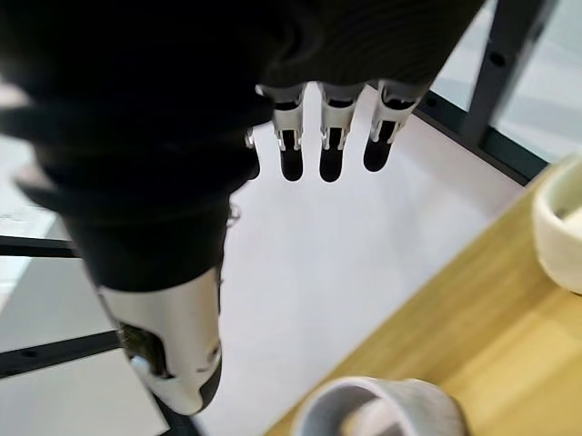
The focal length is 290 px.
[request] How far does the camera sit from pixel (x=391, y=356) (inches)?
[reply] around 11.4 inches
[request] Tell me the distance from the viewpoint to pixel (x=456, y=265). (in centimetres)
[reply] around 28.1 centimetres
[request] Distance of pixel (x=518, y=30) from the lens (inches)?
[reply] around 6.1 inches
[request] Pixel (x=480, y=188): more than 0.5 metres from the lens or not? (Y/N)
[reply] N
